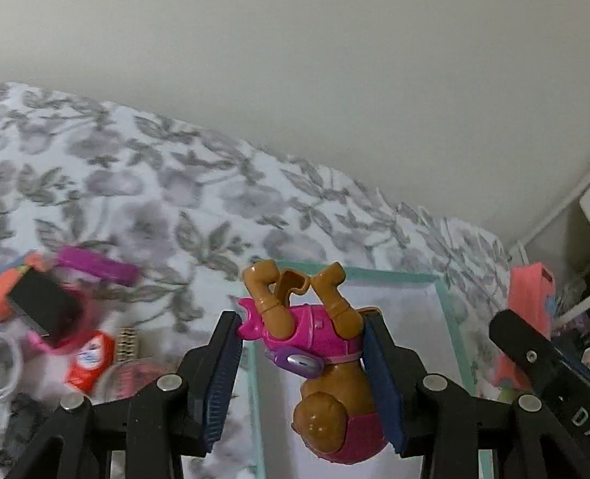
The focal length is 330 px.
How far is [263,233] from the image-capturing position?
13.58 inches

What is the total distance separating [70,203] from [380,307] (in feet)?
1.129

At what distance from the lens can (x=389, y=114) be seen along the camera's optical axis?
0.418 metres

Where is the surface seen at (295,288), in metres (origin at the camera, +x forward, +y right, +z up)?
(0.118, 0.000, -0.018)

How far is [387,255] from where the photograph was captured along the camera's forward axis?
0.398m

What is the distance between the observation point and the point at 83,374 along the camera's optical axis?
189 mm

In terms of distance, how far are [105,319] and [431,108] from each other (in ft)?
1.479

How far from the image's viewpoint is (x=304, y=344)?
10.5 centimetres

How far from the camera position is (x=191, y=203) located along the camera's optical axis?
340 mm

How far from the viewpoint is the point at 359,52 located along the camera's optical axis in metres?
0.359

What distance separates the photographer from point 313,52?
363 millimetres

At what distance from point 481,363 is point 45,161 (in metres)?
0.578

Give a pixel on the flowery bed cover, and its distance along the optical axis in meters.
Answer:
(30,189), 0.269 meters

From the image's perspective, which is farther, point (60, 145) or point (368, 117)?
point (368, 117)

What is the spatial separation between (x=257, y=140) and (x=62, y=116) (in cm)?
28.2

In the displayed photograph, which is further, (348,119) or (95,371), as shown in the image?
(348,119)

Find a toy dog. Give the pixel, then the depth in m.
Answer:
(316,367), 0.102 m

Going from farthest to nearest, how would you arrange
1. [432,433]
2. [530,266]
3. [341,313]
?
[530,266] > [341,313] > [432,433]

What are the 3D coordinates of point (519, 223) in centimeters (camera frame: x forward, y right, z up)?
(54.0, 43.6, 3.1)
